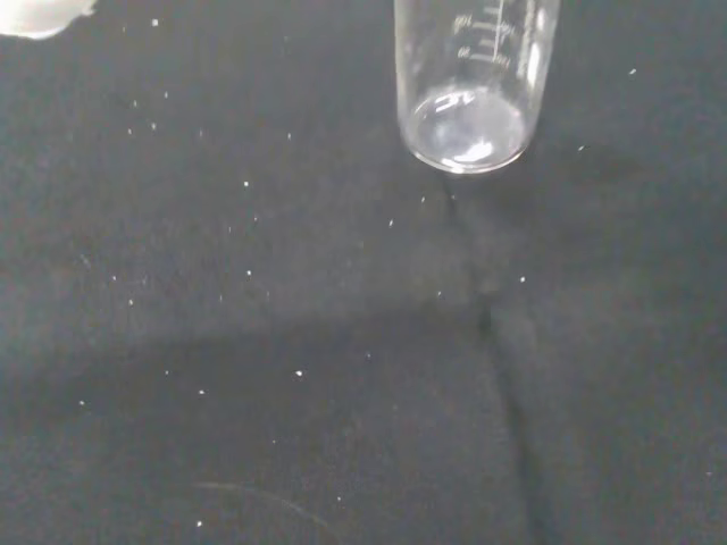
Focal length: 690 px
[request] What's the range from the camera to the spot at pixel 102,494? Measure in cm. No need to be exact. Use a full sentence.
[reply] Along the camera's viewing axis, the spot at pixel 102,494 is 24 cm out.
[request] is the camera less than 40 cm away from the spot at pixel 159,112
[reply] yes
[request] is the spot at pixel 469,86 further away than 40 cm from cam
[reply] no
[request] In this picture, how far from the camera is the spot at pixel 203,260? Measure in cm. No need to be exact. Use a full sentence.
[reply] From the viewpoint of this photo, the spot at pixel 203,260 is 29 cm away.
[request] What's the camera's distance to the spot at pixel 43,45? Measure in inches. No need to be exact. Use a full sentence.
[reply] Along the camera's viewing axis, the spot at pixel 43,45 is 15 in out.
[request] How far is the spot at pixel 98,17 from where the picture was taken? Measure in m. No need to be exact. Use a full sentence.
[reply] The camera sees the spot at pixel 98,17 at a depth of 0.40 m.
